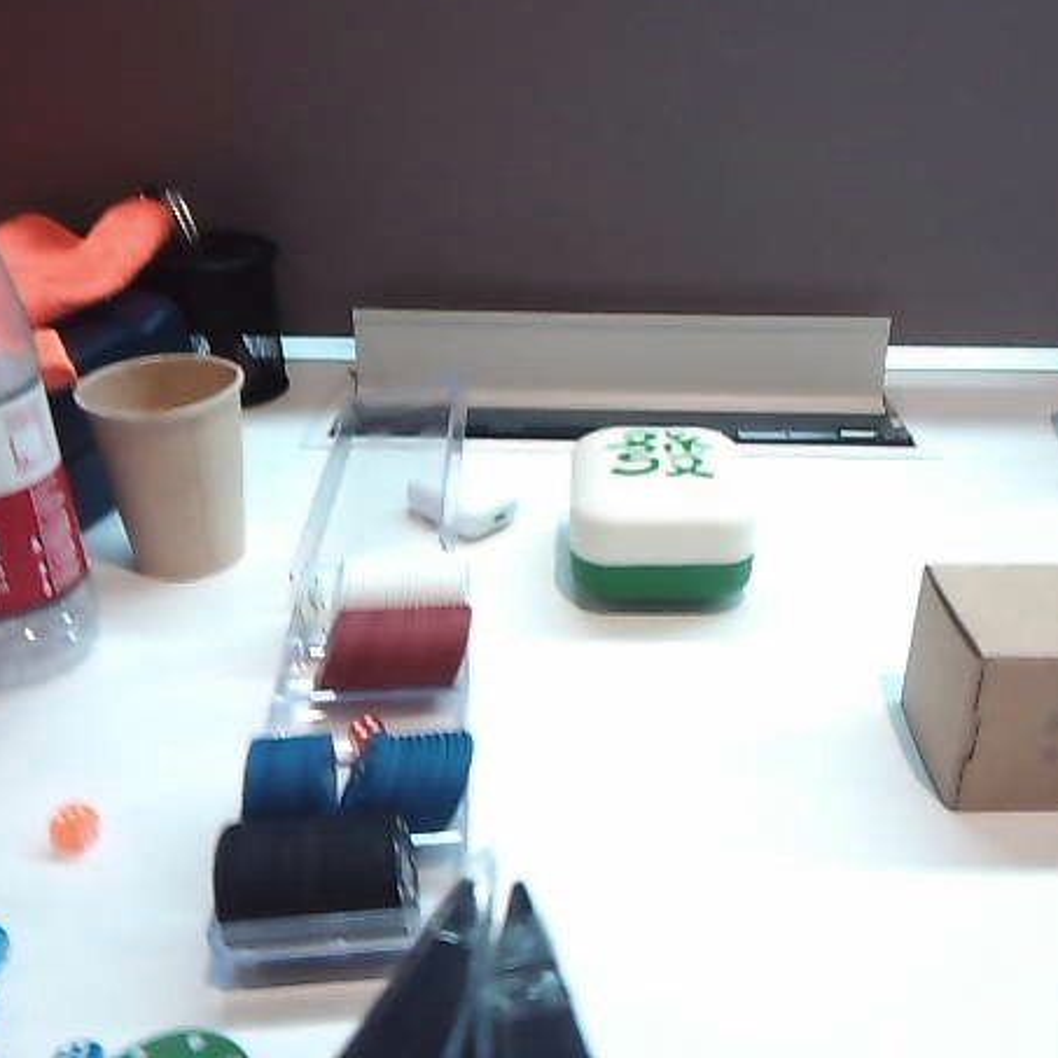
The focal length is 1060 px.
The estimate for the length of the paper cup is 10.8 cm.
